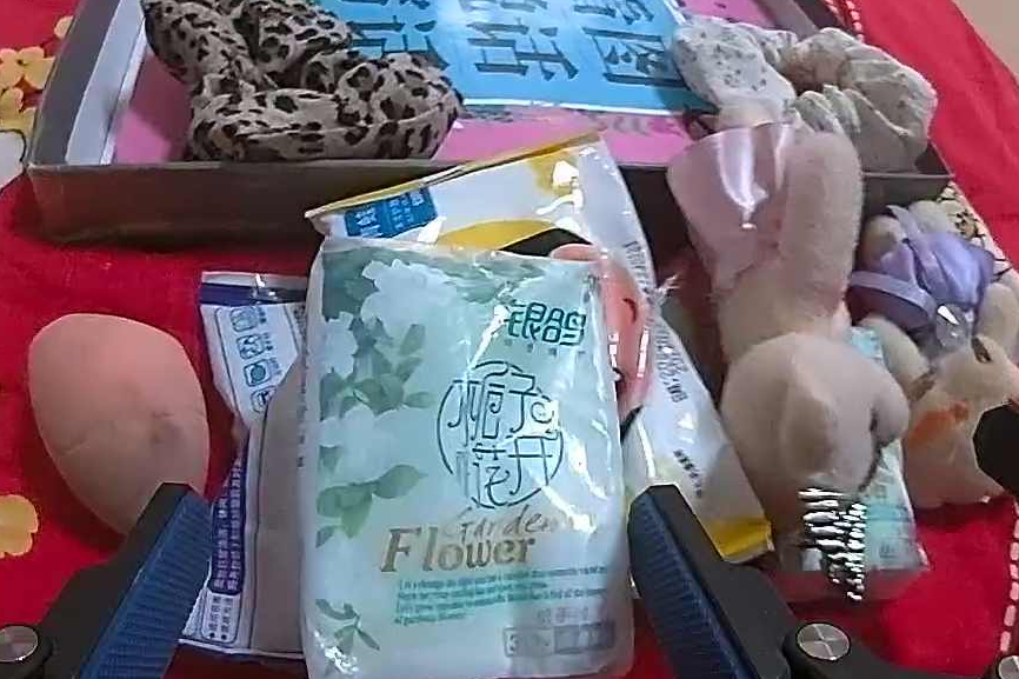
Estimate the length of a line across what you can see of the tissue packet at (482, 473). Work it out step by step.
True size ≈ 5.4 cm
Edges: (300, 475), (620, 472)
Apparent size = sqrt((620 - 300)^2 + (475 - 472)^2) = 320 px
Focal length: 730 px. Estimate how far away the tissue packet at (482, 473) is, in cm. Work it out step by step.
Distance = focal length * true size / apparent size = 730 * 5.4 / 320 = 12.3 cm
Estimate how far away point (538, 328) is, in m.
0.126
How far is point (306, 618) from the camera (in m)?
0.104
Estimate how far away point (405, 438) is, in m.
0.116
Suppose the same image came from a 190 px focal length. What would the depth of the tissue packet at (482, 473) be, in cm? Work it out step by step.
Distance = focal length * true size / apparent size = 190 * 5.4 / 320 = 3.2 cm
